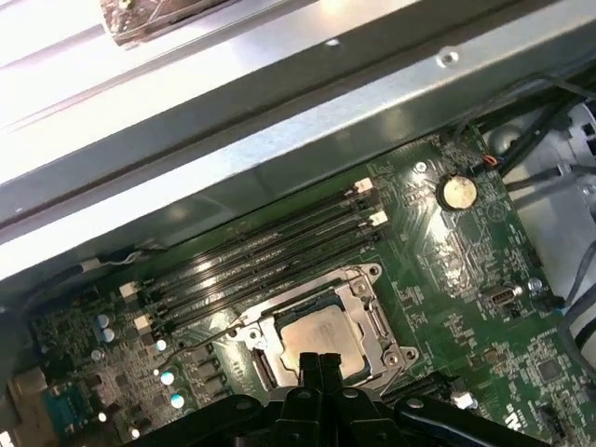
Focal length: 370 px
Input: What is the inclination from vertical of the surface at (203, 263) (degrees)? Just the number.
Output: 88
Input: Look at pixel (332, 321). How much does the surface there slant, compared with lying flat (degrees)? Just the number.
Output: 4
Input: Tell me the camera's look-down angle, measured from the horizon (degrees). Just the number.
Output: 86
